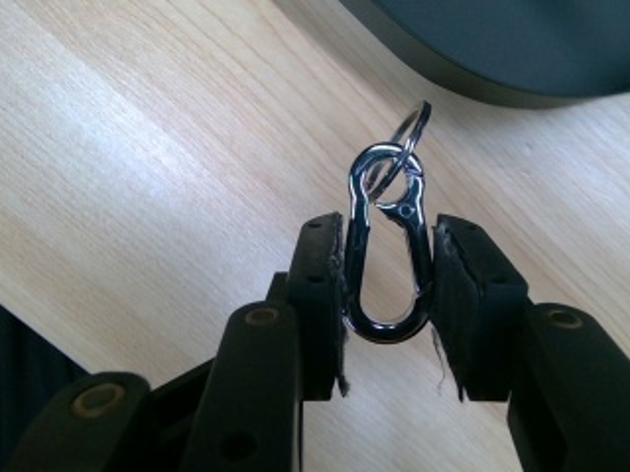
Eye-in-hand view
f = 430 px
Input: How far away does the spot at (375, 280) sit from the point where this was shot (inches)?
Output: 6.2 inches
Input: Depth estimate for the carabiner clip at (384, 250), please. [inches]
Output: 6.1 inches
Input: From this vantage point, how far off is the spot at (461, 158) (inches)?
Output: 5.8 inches
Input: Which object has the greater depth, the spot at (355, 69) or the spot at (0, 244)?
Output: the spot at (0, 244)
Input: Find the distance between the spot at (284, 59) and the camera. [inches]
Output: 5.8 inches
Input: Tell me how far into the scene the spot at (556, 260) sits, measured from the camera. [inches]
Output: 5.9 inches
